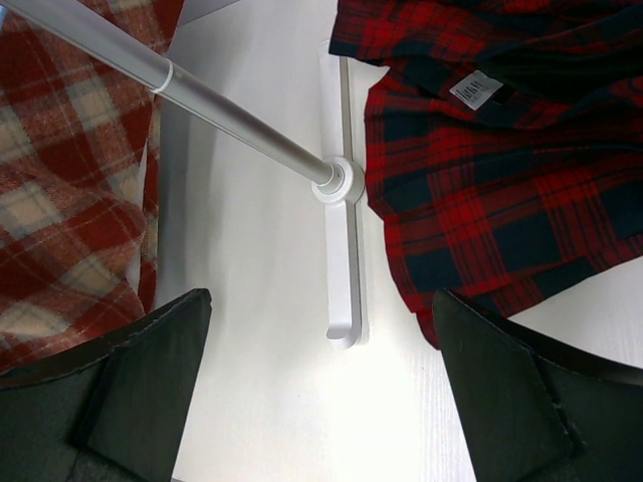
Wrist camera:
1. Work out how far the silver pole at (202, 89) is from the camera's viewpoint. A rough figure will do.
11 in
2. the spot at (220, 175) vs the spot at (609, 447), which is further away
the spot at (220, 175)
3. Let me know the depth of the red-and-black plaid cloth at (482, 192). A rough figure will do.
13 in
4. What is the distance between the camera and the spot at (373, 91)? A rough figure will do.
15 in
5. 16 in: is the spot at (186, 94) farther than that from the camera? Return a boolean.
false
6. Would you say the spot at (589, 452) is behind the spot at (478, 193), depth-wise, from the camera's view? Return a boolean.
false
